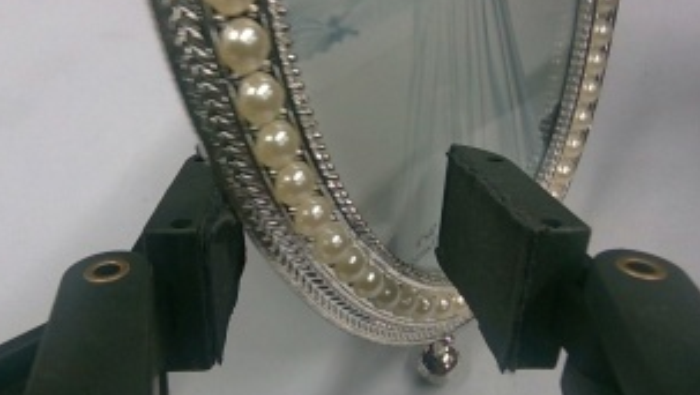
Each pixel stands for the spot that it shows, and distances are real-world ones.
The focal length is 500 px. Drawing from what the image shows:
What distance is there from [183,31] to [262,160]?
0.021 metres

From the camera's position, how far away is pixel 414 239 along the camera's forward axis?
10.9 centimetres

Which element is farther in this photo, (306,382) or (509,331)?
(306,382)

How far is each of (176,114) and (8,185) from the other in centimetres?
6.9

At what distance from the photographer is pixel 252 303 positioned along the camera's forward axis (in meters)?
0.153

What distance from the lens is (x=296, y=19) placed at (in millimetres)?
80

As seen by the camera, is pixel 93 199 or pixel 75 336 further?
pixel 93 199

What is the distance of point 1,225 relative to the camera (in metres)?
0.166

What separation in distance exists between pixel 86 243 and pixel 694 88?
256 mm

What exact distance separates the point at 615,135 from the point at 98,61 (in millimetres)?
228

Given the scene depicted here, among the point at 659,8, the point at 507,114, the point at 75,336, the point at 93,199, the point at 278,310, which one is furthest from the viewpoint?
the point at 659,8

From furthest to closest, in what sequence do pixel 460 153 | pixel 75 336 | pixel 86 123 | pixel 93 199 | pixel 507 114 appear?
pixel 86 123
pixel 93 199
pixel 507 114
pixel 460 153
pixel 75 336

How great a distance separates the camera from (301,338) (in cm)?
14.7

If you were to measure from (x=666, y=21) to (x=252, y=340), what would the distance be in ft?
0.850

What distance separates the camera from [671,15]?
0.271m

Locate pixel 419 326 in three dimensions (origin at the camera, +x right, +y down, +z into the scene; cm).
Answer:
(1.4, 2.6, 10.2)

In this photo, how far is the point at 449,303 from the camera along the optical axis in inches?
4.16

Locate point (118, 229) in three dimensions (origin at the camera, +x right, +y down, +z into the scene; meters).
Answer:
(-0.080, 0.011, 0.167)

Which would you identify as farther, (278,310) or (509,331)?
(278,310)

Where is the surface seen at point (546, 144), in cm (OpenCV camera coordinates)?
(5.5, -1.5, 14.5)

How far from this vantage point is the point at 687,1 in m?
0.281

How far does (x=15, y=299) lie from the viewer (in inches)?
5.84

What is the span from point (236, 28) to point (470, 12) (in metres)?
0.059
